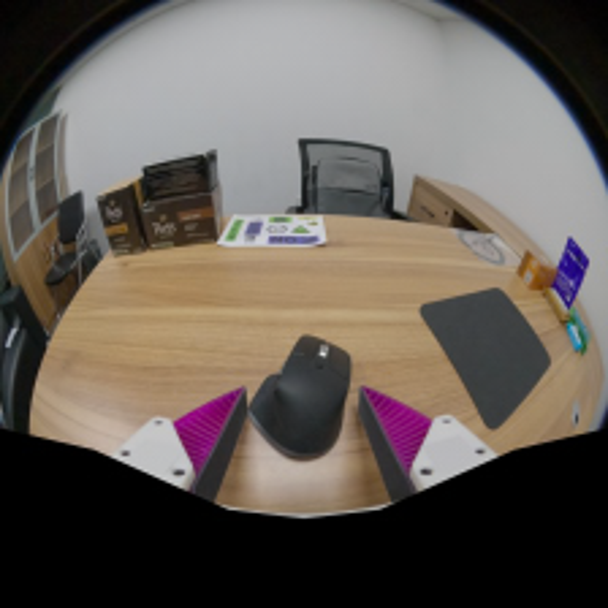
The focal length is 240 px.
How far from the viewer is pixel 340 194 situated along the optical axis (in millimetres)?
816

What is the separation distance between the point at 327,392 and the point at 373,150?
42.73 inches

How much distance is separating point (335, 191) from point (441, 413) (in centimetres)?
81.2

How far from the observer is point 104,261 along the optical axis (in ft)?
1.211

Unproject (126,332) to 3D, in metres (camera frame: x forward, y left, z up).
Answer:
(0.250, 0.239, -0.040)

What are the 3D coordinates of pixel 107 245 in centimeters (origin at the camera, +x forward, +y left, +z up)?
(153.1, 179.1, 52.1)

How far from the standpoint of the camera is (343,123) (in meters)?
1.202

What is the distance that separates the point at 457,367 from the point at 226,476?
0.891 feet

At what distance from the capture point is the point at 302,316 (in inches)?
11.42

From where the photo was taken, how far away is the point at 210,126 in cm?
112.7

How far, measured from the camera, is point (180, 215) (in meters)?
0.361

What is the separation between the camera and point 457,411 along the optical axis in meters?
0.196

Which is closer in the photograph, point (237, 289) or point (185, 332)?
point (185, 332)

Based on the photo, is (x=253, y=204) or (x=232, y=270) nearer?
(x=232, y=270)

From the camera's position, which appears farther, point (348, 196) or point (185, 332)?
point (348, 196)

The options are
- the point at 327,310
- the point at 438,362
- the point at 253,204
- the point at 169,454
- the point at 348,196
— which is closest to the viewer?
the point at 169,454

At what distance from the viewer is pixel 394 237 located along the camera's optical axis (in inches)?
18.19

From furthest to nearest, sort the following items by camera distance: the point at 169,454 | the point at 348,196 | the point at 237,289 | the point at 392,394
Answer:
the point at 348,196 > the point at 237,289 > the point at 392,394 > the point at 169,454

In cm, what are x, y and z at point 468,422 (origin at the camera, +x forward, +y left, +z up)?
(18.4, -17.7, -12.9)

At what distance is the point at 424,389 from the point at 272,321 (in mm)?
191

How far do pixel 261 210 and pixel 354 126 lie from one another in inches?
35.14

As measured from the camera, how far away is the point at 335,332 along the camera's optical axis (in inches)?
10.79

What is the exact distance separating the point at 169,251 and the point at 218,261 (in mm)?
123
